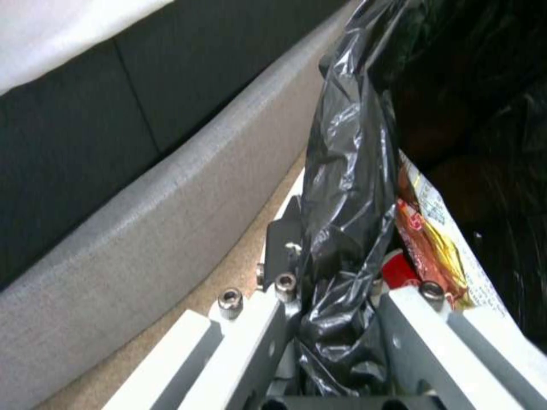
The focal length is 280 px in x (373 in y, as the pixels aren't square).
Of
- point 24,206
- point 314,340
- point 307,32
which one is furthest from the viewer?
point 307,32

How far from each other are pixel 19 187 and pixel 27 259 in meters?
0.07

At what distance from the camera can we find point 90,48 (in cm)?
26.7

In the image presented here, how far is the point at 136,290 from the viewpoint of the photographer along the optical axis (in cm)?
39.3

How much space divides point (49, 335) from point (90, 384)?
0.10 metres

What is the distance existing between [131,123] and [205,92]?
10.7 cm

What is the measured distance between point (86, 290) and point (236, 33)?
1.060 ft

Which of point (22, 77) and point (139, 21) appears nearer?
point (22, 77)

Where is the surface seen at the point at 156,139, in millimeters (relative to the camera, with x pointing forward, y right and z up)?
(354, -150, 67)

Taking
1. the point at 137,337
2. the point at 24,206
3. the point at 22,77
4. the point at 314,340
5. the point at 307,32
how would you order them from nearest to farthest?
the point at 314,340 < the point at 22,77 < the point at 24,206 < the point at 137,337 < the point at 307,32

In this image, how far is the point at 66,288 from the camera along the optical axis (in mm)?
328

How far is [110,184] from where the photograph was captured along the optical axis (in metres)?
0.33

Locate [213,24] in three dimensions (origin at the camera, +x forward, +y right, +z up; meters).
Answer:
(0.358, -0.077, 0.180)

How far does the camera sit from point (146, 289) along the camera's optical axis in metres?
0.41

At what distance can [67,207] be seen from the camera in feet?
1.00

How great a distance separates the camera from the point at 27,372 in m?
0.35

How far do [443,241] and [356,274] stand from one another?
0.382 ft

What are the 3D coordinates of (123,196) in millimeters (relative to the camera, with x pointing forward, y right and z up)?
(343, -185, 11)

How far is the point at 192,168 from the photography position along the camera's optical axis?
37.2cm

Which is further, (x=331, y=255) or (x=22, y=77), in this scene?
(x=22, y=77)

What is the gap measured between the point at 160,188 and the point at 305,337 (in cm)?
30.2

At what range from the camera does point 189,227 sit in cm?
40.6

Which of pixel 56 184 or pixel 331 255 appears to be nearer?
pixel 331 255
